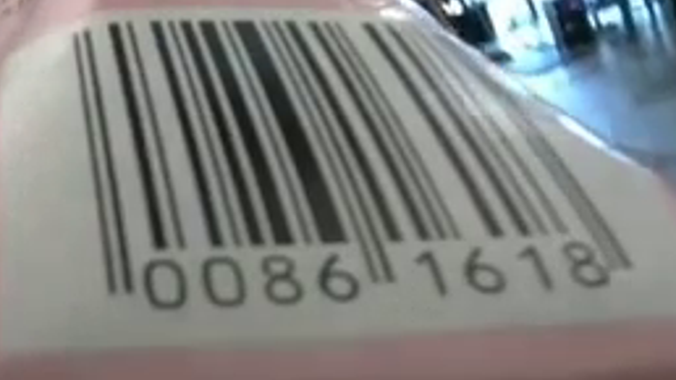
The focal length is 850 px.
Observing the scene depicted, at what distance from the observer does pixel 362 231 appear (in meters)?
0.06

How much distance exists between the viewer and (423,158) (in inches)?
2.80

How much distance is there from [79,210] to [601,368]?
3.6 centimetres

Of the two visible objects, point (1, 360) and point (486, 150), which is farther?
point (486, 150)

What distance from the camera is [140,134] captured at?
6.6 cm

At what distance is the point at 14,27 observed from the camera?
3.25 inches

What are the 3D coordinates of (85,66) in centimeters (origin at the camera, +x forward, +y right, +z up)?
(7.2, -2.2, 1.1)

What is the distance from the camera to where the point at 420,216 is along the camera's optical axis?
66 mm

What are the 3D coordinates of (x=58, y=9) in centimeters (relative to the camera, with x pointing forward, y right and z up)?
(8.1, -2.7, 1.8)

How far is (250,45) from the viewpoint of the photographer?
0.257 feet

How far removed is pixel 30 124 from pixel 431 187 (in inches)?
1.26

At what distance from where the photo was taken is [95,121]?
0.07 metres

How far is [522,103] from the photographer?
0.270 feet

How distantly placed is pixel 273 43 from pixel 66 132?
0.074 feet

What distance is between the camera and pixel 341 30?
0.08 m

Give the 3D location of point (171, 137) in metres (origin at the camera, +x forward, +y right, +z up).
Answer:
(0.067, -0.013, 0.004)

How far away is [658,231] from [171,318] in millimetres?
38
